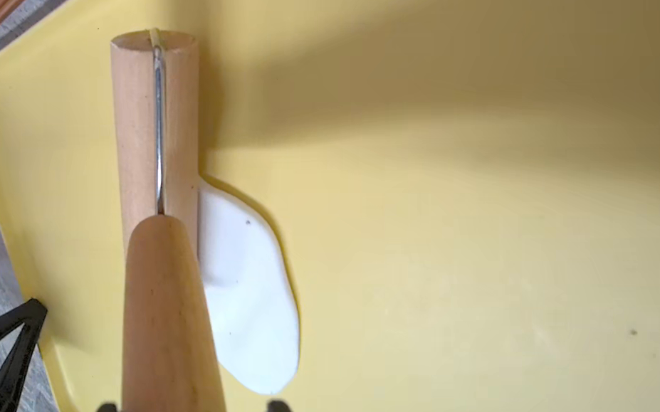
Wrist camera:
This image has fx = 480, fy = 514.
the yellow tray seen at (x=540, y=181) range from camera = 13.0 centimetres
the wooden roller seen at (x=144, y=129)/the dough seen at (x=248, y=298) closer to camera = The wooden roller
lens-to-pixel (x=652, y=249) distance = 12.5 centimetres
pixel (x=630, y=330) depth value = 13.3 centimetres
